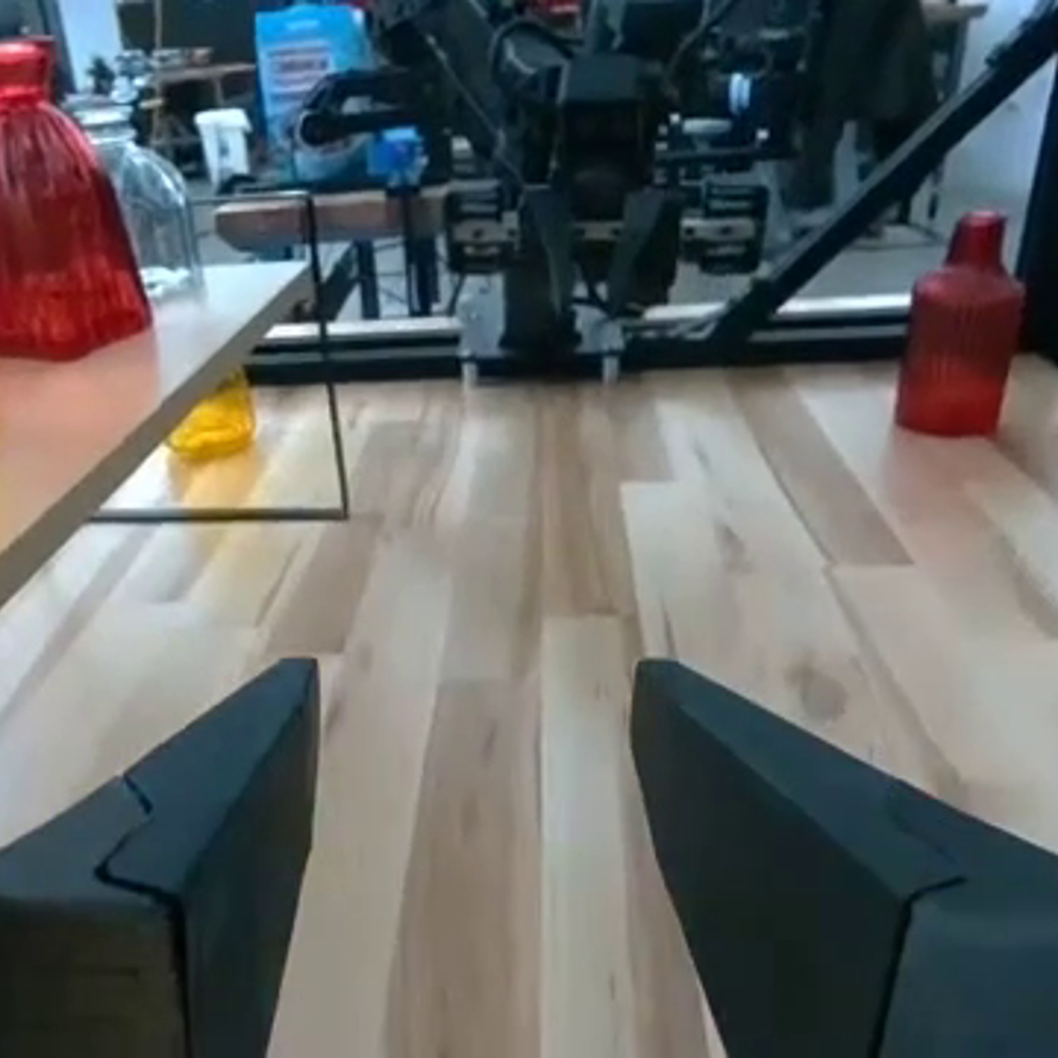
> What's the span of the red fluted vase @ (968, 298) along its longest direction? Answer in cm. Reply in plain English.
About 13 centimeters, I think.
